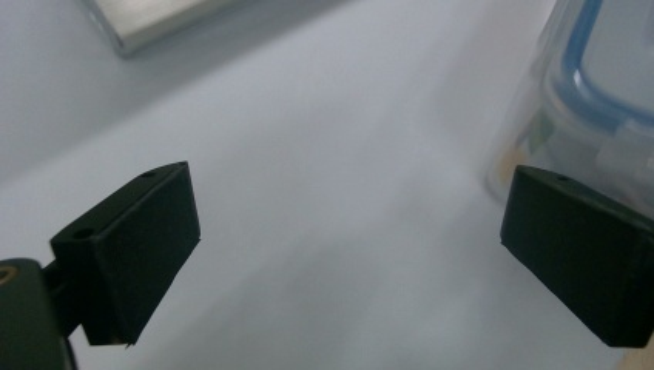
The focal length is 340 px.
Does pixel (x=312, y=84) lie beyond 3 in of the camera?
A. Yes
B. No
A.
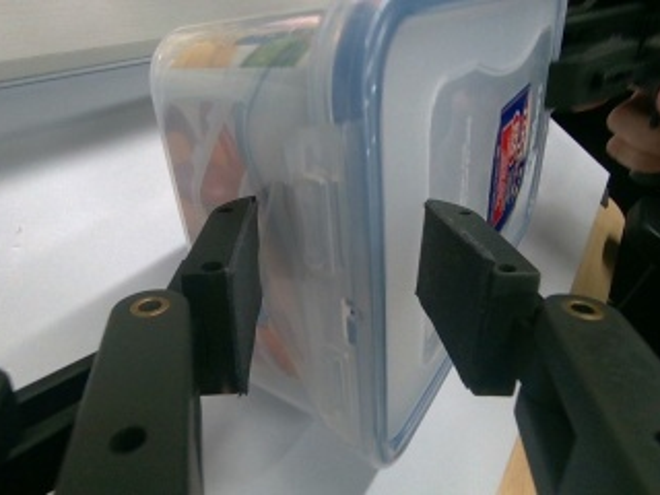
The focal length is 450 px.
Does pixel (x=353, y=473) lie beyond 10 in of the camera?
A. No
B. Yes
A.
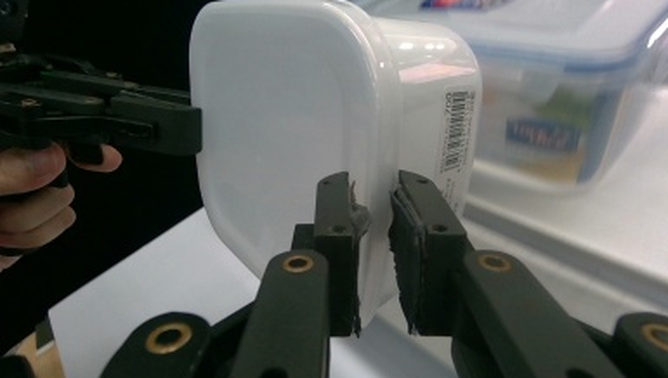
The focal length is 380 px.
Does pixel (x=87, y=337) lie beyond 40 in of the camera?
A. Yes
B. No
B.
